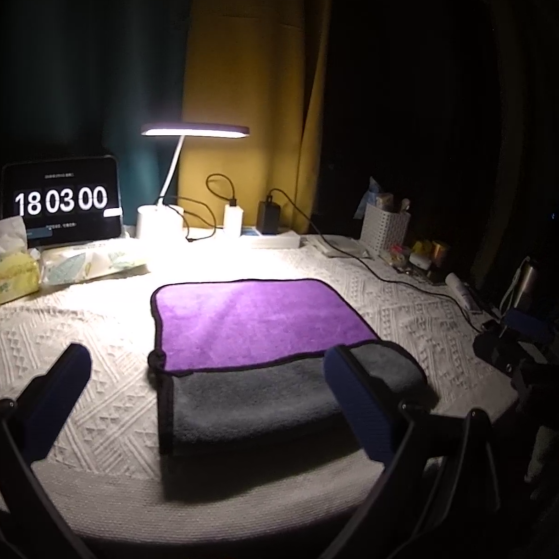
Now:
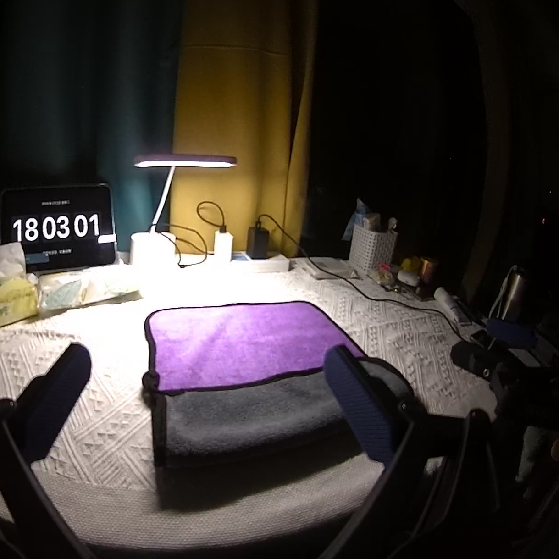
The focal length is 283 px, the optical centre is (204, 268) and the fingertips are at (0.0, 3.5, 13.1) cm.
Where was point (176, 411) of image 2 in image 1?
[184, 394]
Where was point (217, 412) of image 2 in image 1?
[227, 395]
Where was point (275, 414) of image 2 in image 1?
[288, 399]
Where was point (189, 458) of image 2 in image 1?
[197, 445]
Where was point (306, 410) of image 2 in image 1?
[320, 395]
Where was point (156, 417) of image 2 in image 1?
[162, 400]
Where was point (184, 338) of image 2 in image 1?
[192, 315]
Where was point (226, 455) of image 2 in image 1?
[236, 442]
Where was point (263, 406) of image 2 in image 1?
[275, 389]
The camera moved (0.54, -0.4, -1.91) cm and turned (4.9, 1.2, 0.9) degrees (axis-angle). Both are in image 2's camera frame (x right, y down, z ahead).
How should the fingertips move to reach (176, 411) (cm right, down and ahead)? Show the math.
Match in image 1: (184, 394)
Lens distortion: too large to triangulate
Depth ≈ 24.6 cm
Right of the camera ≈ -2.7 cm
Down from the camera ≈ 13.9 cm
Offset = (right, down, depth) − fingertips = (-2.7, 13.9, 24.6) − (0.0, 3.5, 13.1) = (-2.7, 10.4, 11.5) cm
Is that point where the fingertips would close? no
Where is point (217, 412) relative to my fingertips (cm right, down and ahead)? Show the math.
Match in image 1: (227, 395)
Lens distortion: too large to triangulate
Depth ≈ 25.3 cm
Right of the camera ≈ 1.2 cm
Down from the camera ≈ 14.3 cm
Offset = (right, down, depth) − fingertips = (1.2, 14.3, 25.3) − (0.0, 3.5, 13.1) = (1.2, 10.8, 12.2) cm
Is that point where the fingertips would close? no
